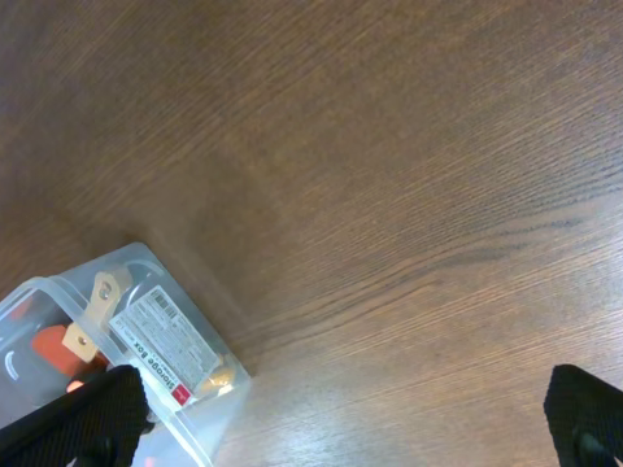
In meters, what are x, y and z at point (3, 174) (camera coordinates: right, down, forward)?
(-0.274, -0.053, 0.391)

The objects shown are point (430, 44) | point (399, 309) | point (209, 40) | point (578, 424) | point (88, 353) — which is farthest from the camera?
point (88, 353)

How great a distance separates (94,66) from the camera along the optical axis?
0.32 metres

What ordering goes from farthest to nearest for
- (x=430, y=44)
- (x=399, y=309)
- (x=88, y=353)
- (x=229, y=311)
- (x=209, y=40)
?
(x=88, y=353) > (x=229, y=311) > (x=399, y=309) > (x=209, y=40) > (x=430, y=44)

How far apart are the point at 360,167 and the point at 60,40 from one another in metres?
0.24

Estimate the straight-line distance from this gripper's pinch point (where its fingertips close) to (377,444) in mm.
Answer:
317

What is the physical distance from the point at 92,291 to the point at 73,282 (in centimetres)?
1.4

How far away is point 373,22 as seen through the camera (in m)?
0.25

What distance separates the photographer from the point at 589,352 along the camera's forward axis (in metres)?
0.28

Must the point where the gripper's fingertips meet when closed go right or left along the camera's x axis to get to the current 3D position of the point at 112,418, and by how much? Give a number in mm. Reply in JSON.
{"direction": "left", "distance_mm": 46}

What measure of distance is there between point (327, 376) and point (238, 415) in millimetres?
111

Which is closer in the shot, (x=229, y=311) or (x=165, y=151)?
(x=165, y=151)

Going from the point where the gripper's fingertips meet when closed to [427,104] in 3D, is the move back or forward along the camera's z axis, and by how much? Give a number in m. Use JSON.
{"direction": "forward", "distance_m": 0.164}

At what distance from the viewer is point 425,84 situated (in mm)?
255

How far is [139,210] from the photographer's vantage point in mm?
358

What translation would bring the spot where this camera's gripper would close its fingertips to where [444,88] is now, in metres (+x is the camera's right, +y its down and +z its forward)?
(0.075, -0.123, 0.157)

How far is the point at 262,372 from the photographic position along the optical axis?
1.243 feet

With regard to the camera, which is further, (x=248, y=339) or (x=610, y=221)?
(x=248, y=339)

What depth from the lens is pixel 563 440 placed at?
8.4cm

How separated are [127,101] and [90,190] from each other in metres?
0.09

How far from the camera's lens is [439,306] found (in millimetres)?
304

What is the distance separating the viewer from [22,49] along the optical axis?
1.110 feet

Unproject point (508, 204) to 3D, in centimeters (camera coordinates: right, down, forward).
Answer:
(12.7, -1.9, 26.4)

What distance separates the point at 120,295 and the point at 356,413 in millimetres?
215

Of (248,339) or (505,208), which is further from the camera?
(248,339)

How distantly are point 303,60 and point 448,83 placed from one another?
9.4cm

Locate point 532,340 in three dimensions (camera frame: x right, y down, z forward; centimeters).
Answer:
(15.8, 7.7, 29.0)
